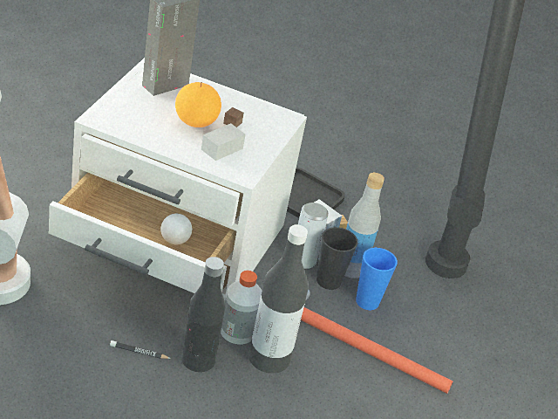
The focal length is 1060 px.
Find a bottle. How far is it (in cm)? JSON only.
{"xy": [205, 319], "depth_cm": 176.3}
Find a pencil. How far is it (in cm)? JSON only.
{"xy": [138, 350], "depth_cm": 185.0}
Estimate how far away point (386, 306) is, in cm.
205.1
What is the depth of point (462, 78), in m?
2.780
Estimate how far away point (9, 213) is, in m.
1.808
